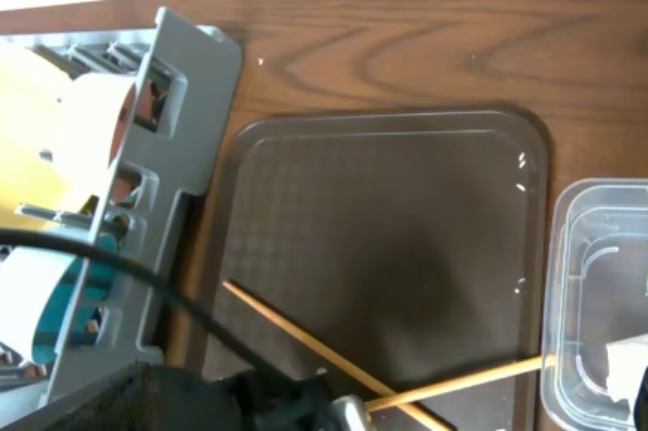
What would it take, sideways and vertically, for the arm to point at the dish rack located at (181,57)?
Left 189 millimeters and up 32 millimeters

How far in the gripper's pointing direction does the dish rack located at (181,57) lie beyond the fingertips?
379 millimeters

